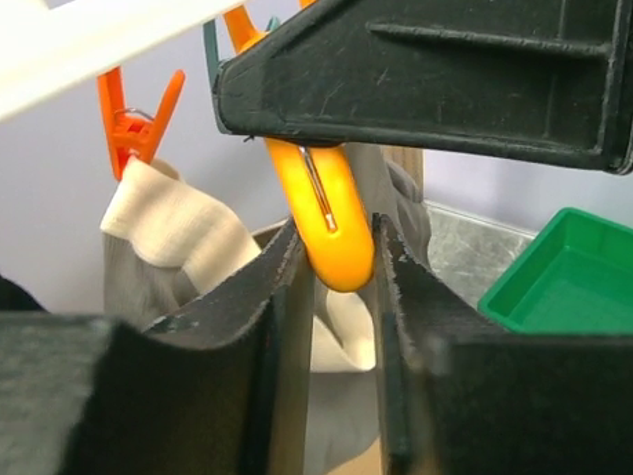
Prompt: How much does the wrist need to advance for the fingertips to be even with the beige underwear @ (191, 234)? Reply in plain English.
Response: Approx. 4.0 cm.

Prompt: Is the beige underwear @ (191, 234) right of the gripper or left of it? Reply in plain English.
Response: That's left.

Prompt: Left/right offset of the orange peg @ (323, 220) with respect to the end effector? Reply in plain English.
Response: Roughly 0.4 cm to the left.

